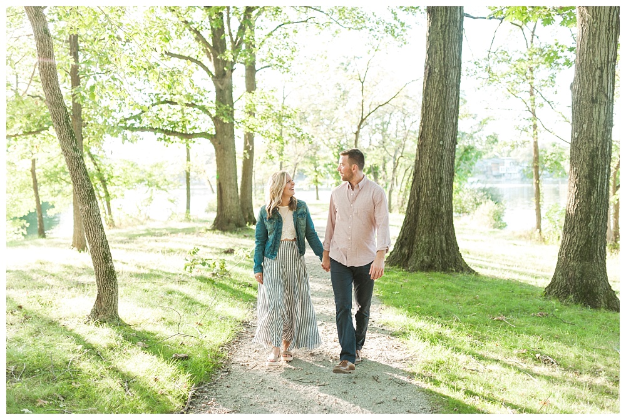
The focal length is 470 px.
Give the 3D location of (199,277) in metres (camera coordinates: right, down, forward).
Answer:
(-2.04, 1.22, 8.45)

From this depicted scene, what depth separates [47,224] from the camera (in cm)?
4256

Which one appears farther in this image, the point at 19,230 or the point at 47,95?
the point at 19,230

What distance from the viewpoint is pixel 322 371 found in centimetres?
454

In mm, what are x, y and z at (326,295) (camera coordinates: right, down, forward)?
(223, 1413, 7781)

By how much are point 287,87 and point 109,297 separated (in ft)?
87.2

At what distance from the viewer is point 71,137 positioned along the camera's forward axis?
538 centimetres

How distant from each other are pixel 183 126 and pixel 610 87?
482 inches

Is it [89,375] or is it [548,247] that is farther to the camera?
[548,247]

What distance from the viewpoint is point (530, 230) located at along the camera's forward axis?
19484 mm

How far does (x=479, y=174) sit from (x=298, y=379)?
4779cm

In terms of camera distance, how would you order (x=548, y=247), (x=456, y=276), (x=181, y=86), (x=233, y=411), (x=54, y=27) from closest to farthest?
(x=233, y=411), (x=181, y=86), (x=456, y=276), (x=54, y=27), (x=548, y=247)

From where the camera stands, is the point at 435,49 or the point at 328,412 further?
the point at 435,49

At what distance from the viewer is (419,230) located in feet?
30.5

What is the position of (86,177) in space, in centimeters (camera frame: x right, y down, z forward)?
(-263, -37, 546)

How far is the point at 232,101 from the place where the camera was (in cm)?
1589

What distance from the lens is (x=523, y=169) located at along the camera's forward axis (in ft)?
74.5

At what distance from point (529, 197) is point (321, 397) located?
2524 inches

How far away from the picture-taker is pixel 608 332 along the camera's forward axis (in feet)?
18.9

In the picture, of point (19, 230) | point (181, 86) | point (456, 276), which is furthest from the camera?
point (19, 230)

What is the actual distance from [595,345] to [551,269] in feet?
19.6

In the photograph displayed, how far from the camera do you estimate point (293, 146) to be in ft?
123

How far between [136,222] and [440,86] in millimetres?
19513
